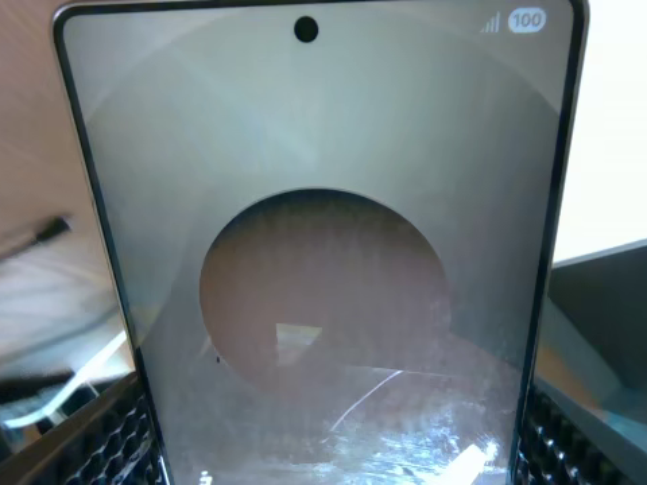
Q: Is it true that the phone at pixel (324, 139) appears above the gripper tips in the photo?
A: Yes
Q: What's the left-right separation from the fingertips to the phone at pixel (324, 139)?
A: Left: 0.3 centimeters
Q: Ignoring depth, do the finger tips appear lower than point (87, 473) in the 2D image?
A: No
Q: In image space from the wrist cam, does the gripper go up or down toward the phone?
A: Up
